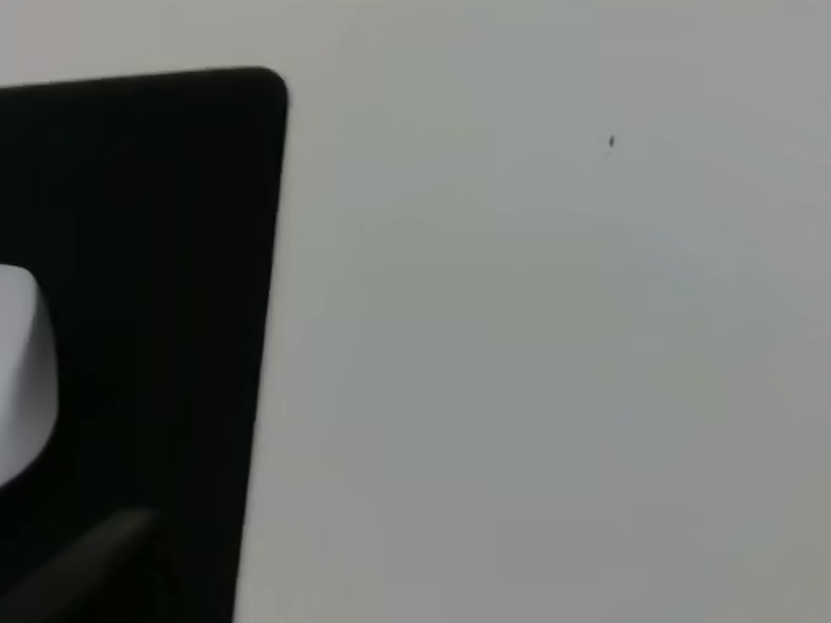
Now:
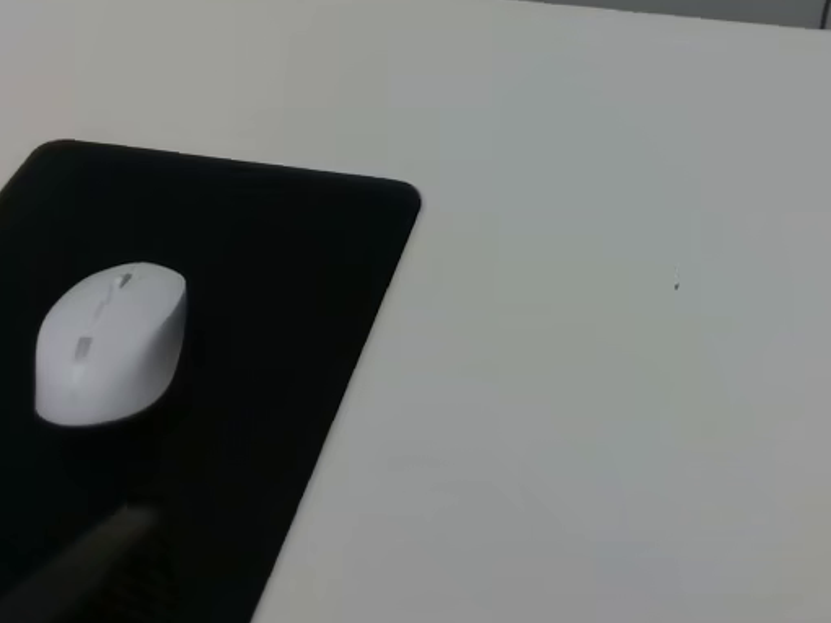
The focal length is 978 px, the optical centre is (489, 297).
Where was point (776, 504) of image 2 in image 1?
[767, 423]
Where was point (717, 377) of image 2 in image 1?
[678, 277]
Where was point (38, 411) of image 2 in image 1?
out of view
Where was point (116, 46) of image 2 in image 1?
out of view
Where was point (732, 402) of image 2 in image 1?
[699, 305]
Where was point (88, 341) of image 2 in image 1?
out of view
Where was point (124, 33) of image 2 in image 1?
out of view
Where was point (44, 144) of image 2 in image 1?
out of view
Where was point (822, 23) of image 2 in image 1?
out of view
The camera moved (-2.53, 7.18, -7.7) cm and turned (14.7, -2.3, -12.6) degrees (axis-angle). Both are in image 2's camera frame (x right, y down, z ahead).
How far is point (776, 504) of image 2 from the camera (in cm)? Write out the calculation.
Same point in image 1: (767, 423)
Lens distortion: small
Without the rotation = (767, 423) rotated by (-14.7, 2.3, 12.6) degrees = (767, 764)
Disparity in y = 764 - 504 = 260 px
Pixels from centre = 764 - 297 = 467 px
Depth = (focal length * move down - pixels from centre * move ahead) / disparity = (978 * 7.18 - 467 * (-7.7)) / 260 = (7022.04 - (-3595.9)) / 260 = 10617.94 / 260 = 40.8 cm
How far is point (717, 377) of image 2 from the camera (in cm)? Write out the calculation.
Same point in image 1: (678, 277)
Lens distortion: small
Without the rotation = (678, 277) rotated by (-14.7, 2.3, 12.6) degrees = (698, 580)
Disparity in y = 580 - 377 = 203 px
Pixels from centre = 580 - 297 = 283 px
Depth = (focal length * move down - pixels from centre * move ahead) / disparity = (978 * 7.18 - 283 * (-7.7)) / 203 = (7022.04 - (-2179.1)) / 203 = 9201.14 / 203 = 45.3 cm
